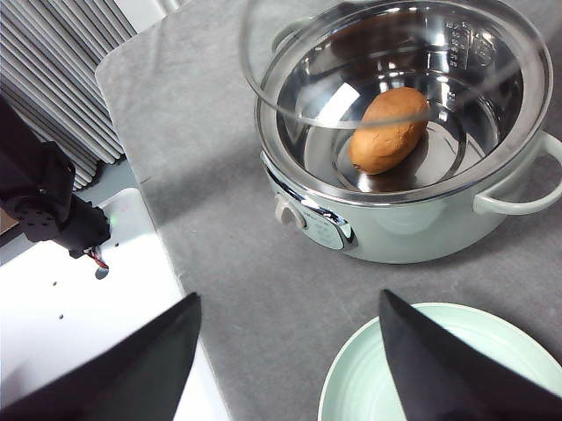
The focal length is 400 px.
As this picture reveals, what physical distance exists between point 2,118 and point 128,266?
20.8 cm

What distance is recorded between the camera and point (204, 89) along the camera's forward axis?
0.60 meters

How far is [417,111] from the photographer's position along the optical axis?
362mm

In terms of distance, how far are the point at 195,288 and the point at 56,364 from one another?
0.596ft

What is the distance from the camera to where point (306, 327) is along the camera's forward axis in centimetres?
39.5

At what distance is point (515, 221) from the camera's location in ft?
1.26

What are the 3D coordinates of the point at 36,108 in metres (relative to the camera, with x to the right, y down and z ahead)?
(-0.865, -0.347, 1.368)

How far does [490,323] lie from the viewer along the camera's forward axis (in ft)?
1.09

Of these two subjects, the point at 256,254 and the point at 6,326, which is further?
the point at 6,326

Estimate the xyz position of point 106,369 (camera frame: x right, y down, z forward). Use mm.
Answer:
(-36, 32, 80)

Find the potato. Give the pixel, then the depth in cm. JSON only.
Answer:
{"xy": [386, 131], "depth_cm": 35.5}

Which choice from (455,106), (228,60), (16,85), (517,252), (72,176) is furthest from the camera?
(16,85)

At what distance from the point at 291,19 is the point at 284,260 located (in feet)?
1.30

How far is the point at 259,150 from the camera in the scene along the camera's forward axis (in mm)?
518

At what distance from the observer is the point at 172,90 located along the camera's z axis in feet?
2.05

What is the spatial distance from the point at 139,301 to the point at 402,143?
0.34 metres

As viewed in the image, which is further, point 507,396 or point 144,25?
point 144,25

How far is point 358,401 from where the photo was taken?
345mm
